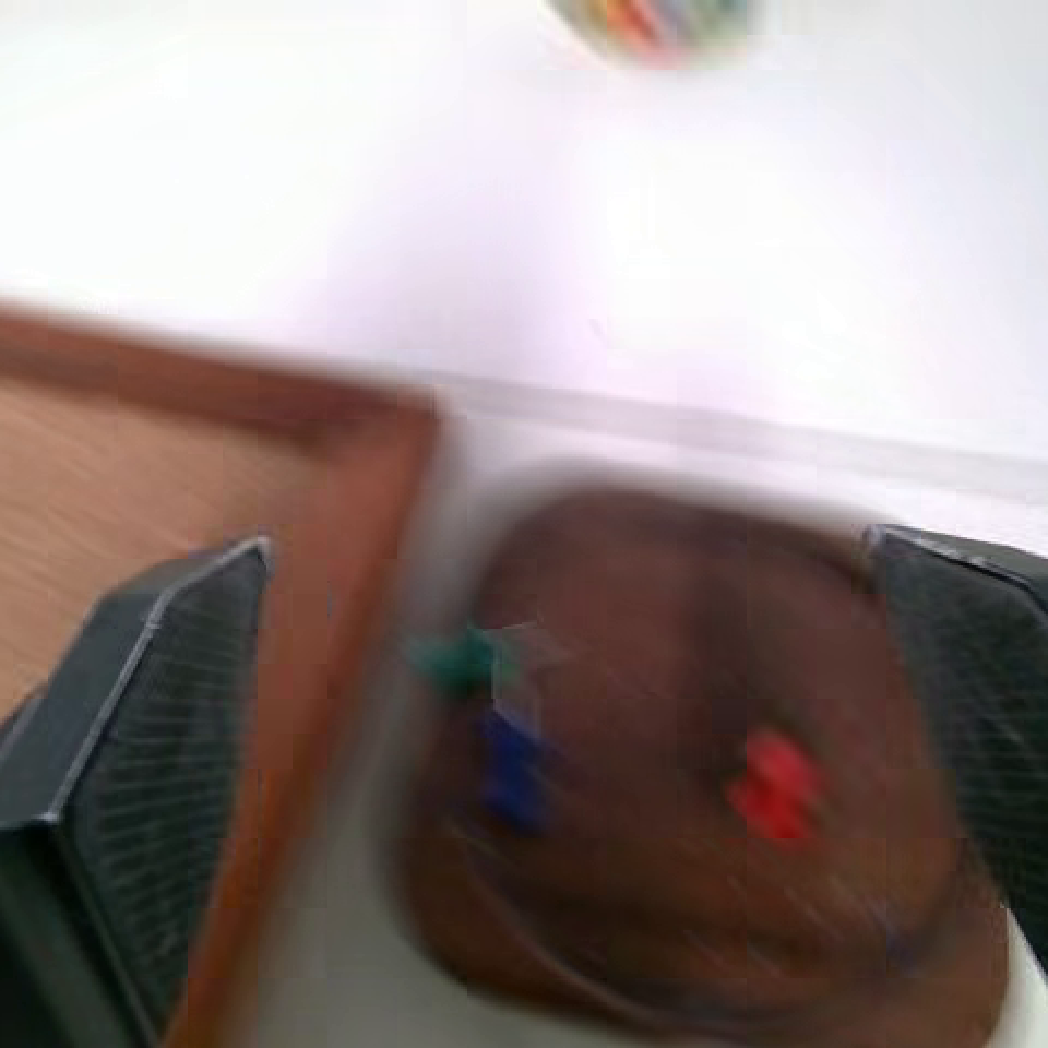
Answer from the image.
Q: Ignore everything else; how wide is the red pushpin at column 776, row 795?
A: 1.1 cm
